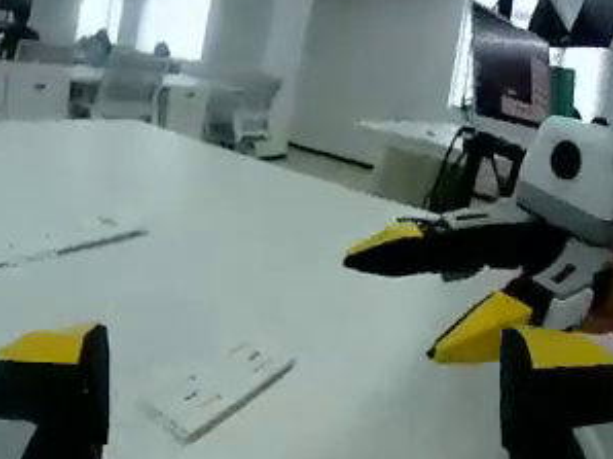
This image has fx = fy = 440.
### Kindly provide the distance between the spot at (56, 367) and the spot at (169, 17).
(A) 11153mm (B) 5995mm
B

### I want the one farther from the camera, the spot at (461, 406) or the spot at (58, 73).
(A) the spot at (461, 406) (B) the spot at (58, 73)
B

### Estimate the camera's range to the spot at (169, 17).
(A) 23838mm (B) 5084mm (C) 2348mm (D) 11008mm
B

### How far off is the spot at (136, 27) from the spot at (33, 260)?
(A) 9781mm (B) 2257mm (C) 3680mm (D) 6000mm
D

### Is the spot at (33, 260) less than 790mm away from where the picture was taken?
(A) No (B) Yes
B

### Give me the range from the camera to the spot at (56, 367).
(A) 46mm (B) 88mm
B

